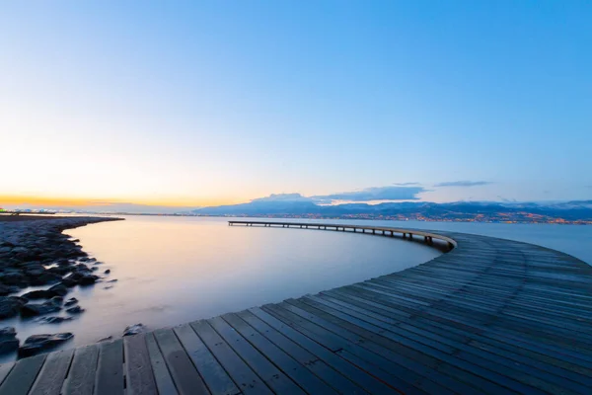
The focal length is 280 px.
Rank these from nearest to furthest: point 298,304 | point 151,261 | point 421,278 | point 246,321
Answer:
point 246,321
point 298,304
point 421,278
point 151,261

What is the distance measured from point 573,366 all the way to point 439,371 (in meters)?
1.29

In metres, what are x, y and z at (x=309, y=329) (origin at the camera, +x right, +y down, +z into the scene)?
(0.17, 1.65, 3.52)

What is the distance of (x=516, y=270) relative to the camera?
7.63 metres

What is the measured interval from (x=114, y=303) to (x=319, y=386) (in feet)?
27.7

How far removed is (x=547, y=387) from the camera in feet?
7.50

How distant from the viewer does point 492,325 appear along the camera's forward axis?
3.70m

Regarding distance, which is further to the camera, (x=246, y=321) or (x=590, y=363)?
(x=246, y=321)

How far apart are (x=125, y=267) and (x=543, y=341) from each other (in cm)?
1615

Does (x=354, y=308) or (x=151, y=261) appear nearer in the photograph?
(x=354, y=308)

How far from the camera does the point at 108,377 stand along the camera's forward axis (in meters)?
2.45

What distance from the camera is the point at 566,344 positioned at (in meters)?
3.12

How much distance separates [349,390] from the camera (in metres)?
2.24

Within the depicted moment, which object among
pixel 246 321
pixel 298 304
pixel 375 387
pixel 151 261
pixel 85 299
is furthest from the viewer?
pixel 151 261

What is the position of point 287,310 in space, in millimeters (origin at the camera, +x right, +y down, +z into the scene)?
(-127, 1714, 4254)

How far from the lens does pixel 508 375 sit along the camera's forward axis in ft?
8.07

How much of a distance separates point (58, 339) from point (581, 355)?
8.13 metres

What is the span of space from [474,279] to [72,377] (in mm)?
7287

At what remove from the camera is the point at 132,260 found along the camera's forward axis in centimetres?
1648

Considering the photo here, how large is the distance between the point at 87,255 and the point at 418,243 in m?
25.1

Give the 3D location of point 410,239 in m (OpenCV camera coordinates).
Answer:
(11.67, 4.26, 28.45)

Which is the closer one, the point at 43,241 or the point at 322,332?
the point at 322,332

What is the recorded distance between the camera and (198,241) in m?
28.6
